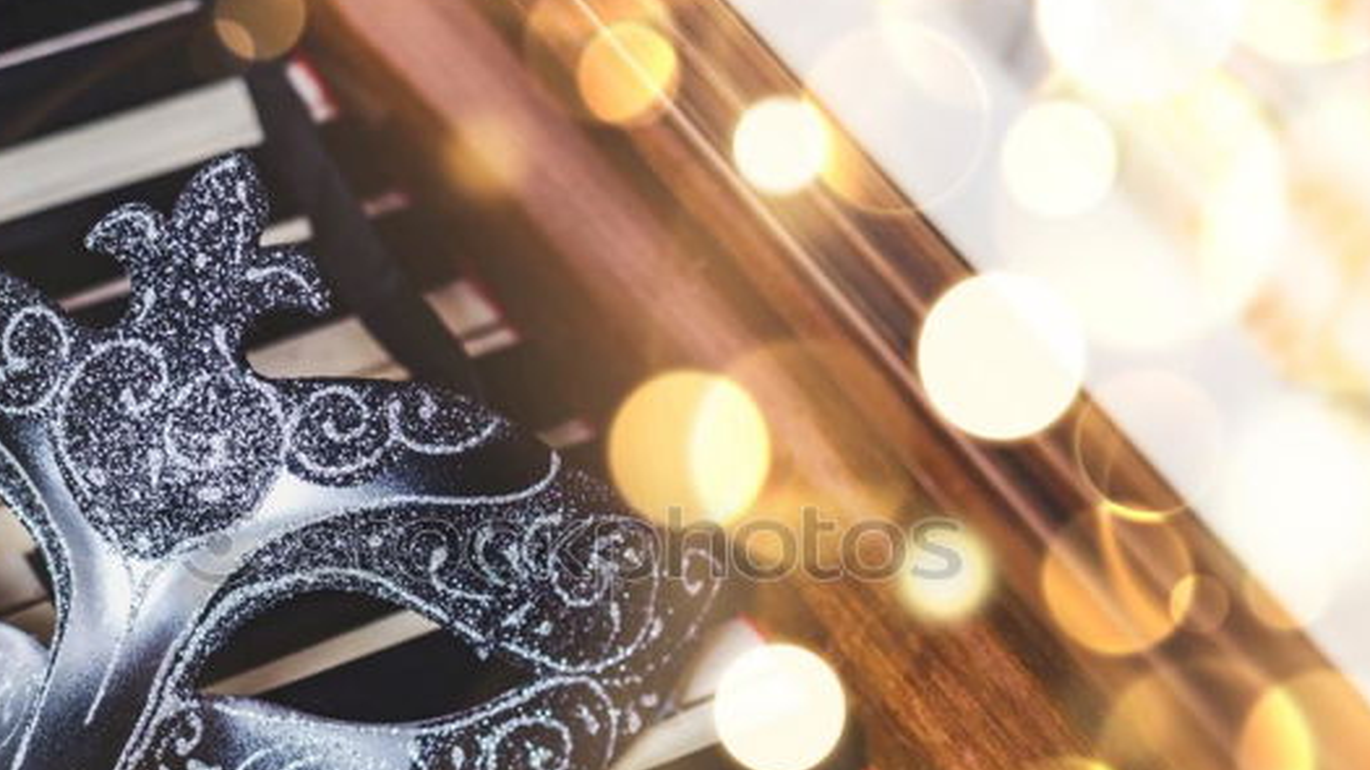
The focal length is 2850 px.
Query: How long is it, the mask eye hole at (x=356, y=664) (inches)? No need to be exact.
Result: 2
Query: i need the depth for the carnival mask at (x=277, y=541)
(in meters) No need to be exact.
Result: 0.43
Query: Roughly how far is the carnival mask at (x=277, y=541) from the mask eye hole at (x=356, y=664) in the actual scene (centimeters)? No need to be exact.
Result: 5
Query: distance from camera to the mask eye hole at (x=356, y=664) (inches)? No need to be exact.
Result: 19
